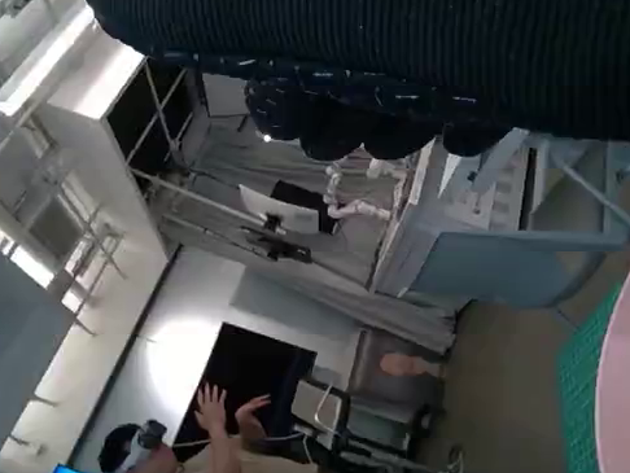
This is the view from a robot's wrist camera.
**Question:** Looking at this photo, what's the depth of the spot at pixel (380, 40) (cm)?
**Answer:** Seen from the camera, the spot at pixel (380, 40) lies at a depth of 7cm.

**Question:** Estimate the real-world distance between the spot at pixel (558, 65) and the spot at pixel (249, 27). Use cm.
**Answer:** The distance separating the spot at pixel (558, 65) and the spot at pixel (249, 27) is roughly 4cm.

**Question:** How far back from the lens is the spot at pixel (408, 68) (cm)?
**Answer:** The distance from the camera to the spot at pixel (408, 68) is 7cm.

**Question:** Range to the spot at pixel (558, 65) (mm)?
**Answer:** The spot at pixel (558, 65) is at a depth of 62mm.

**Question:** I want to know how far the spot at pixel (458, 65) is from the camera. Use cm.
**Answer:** The distance between the lens and the spot at pixel (458, 65) is 7cm.

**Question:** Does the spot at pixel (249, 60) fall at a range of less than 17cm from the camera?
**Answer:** Yes

